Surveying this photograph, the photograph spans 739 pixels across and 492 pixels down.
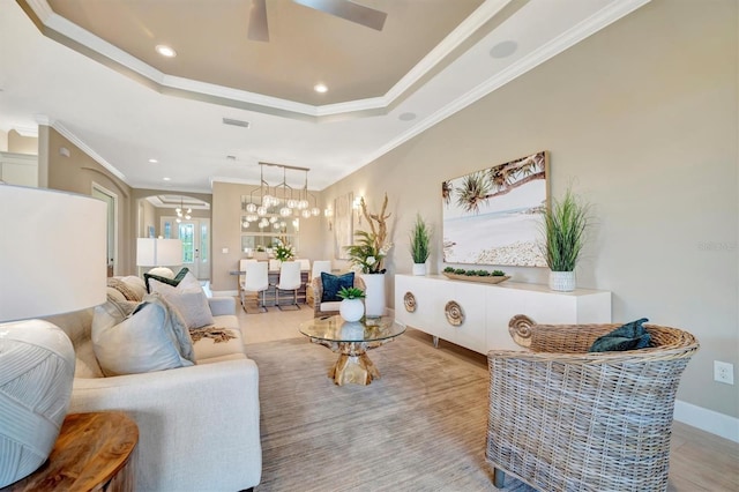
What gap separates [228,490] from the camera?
1.37 metres

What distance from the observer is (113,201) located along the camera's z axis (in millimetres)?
7102

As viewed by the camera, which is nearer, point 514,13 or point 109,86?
point 514,13

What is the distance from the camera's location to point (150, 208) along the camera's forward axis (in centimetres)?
1112

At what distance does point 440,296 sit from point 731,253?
2.22 metres

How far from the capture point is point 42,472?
809 millimetres

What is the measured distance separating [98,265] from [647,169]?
314cm

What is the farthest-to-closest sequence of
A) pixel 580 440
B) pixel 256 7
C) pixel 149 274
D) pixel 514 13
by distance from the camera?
pixel 149 274 > pixel 514 13 > pixel 256 7 > pixel 580 440

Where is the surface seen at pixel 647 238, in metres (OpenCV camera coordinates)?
(1.98, -0.05, 2.21)

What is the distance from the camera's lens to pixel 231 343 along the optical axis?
91.4 inches

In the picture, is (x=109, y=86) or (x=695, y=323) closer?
(x=695, y=323)

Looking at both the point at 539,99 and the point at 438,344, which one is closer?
the point at 539,99

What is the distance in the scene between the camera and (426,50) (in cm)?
304

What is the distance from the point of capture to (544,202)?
9.32 feet

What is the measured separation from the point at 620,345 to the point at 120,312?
238 centimetres

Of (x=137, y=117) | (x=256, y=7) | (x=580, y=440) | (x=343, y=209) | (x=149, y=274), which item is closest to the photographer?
(x=580, y=440)

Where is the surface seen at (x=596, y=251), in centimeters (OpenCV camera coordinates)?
(184, 4, 251)

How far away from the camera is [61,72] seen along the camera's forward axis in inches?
120

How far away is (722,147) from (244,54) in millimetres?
3848

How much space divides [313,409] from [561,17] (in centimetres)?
357

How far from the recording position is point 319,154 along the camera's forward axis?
18.8 feet

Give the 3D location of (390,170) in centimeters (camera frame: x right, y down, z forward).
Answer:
(37, -131, 534)

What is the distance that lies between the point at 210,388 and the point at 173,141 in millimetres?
5035
